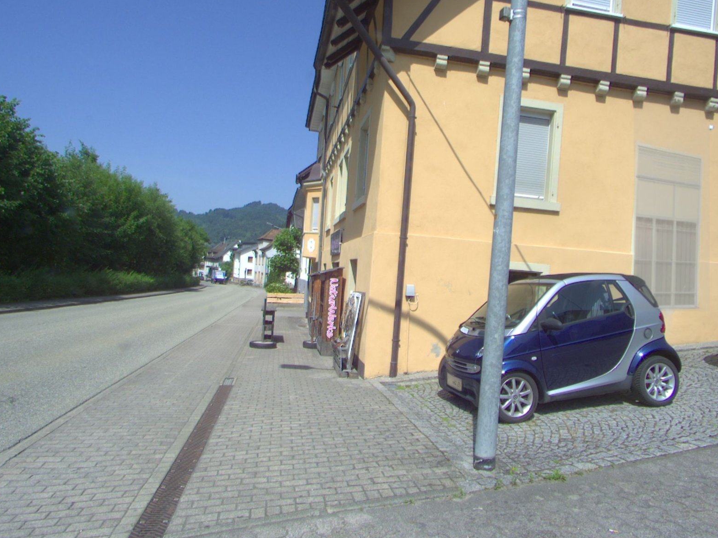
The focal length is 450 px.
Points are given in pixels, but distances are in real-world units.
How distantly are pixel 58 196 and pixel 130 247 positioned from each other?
14967 millimetres

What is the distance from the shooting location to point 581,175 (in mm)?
8103

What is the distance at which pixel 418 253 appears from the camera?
7541 millimetres

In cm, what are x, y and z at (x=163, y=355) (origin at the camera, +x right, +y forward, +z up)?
(-390, 891, -165)

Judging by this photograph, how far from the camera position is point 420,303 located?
24.8 ft

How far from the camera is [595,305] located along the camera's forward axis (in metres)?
5.57

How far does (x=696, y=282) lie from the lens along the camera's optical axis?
8.47 m

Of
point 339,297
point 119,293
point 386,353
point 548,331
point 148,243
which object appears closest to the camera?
point 548,331

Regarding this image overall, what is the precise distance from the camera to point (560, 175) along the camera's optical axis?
8.03 m

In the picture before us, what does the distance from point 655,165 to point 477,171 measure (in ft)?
10.9

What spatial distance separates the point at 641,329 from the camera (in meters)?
5.27

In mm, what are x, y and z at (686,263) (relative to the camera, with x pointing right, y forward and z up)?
(5956, 8344, 90)

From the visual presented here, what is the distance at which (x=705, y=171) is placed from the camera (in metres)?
8.56

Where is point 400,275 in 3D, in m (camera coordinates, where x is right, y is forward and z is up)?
(0.67, 7.36, -0.10)

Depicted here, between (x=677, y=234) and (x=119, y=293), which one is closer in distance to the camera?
(x=677, y=234)

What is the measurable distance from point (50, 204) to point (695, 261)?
2637 centimetres

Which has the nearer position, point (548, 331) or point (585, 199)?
point (548, 331)

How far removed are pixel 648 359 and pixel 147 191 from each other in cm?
4282

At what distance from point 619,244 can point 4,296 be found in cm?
2116

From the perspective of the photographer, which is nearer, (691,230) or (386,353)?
(386,353)

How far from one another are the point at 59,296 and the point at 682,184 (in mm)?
25633

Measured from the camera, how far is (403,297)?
7507mm

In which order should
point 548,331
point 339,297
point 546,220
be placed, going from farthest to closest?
point 339,297, point 546,220, point 548,331
